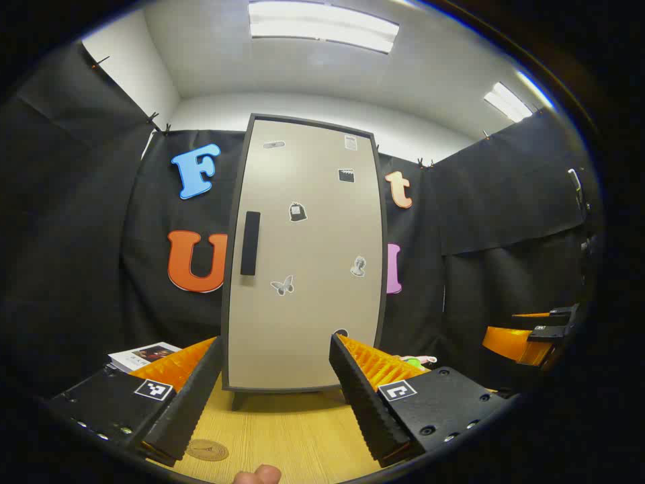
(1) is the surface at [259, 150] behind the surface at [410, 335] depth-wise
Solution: nope
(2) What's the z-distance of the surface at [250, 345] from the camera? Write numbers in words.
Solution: sixteen inches
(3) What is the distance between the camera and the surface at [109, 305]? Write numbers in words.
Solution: twenty-one inches
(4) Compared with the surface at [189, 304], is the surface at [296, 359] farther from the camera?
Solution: nope
